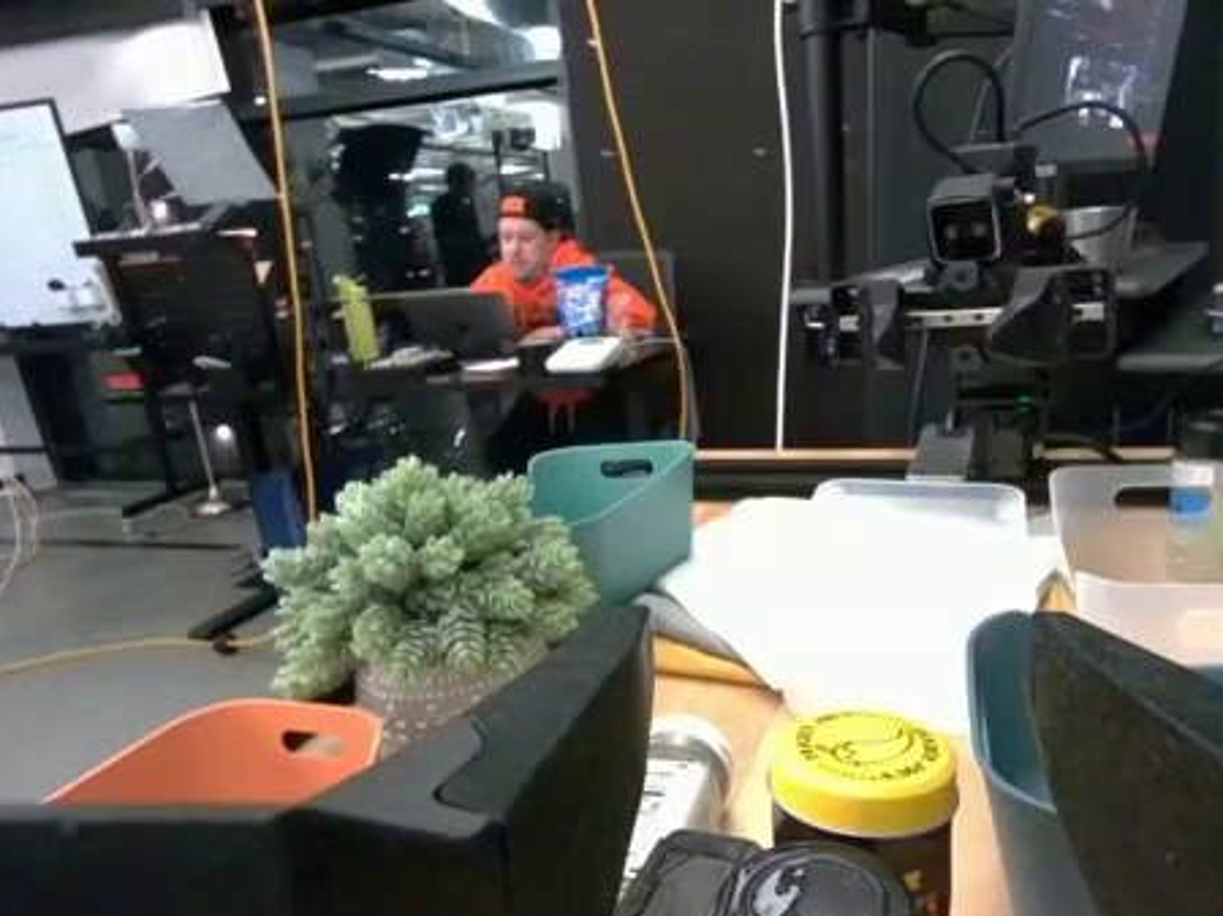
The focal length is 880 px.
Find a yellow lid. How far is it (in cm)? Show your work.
Pixel: (860, 778)
Edges: (773, 774), (955, 774)
Apparent span = 955 - 773 = 182 px
True span ~ 4.8 cm
Depth = focal length * true span / apparent span = 880 * 4.8 / 182 = 23.2 cm
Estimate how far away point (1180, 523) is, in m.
0.555
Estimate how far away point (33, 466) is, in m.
4.709
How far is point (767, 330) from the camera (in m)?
3.010
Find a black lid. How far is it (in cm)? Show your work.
Pixel: (819, 906)
Edges: (725, 911), (910, 907)
Apparent span = sqrt((910 - 725)**2 + (911 - 907)**2) = 185 px
True span ~ 4.0 cm
Depth = focal length * true span / apparent span = 880 * 4.0 / 185 = 19.0 cm
